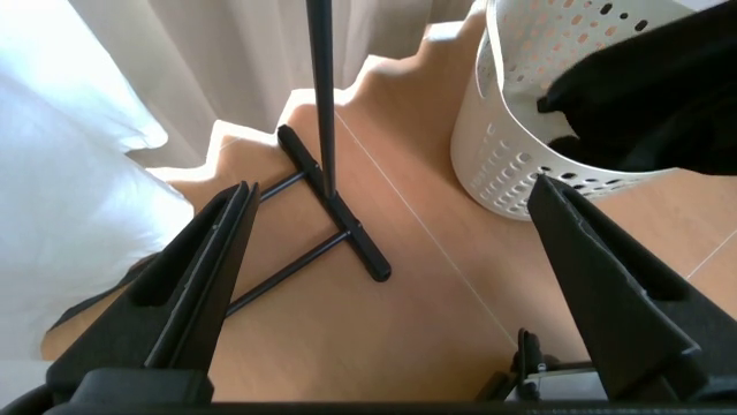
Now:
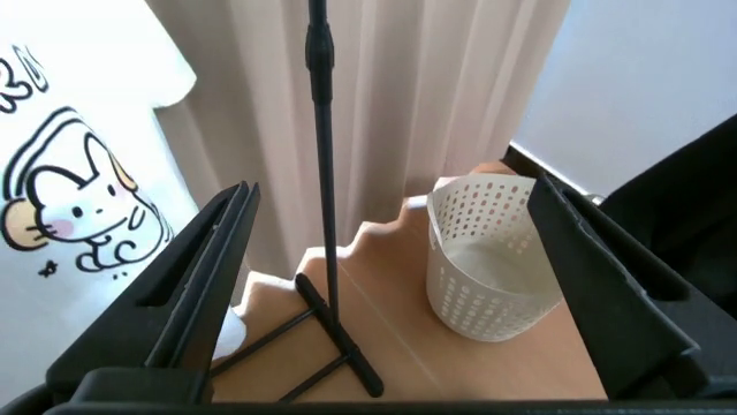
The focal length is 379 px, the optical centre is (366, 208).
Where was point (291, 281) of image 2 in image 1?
[273, 135]
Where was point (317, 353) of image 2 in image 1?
[308, 228]
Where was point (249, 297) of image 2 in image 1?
[218, 155]
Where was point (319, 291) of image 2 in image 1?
[309, 149]
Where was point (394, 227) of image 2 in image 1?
[411, 65]
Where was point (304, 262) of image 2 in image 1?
[288, 110]
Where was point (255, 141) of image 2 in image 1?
out of view
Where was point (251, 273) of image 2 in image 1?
[219, 123]
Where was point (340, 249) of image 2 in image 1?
[337, 93]
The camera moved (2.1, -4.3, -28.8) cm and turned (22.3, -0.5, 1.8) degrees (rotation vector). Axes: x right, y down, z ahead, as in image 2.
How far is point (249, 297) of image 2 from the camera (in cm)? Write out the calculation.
In image 1: (218, 155)
Lens distortion: small
Without the rotation = (218, 155) rotated by (-22.3, 0.5, -1.8) degrees = (219, 310)
Parallax in x = 219 − 249 = -30 px
Pixels from centre = 219 − 366 = -147 px
Depth = (focal length × move right − pixels from centre × move ahead) ÷ parallax = (379 × 2.1 − (-147) × (-28.8)) ÷ (-30) = (795.9 − 4233.6) ÷ (-30) = -3437.7 ÷ (-30) = 114.6 cm
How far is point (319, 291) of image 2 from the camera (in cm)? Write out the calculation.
In image 1: (309, 149)
Lens distortion: small
Without the rotation = (309, 149) rotated by (-22.3, 0.5, -1.8) degrees = (312, 300)
Parallax in y = 300 − 291 = 9 px, too small to triangulate
Depth ≈ 115.1 cm
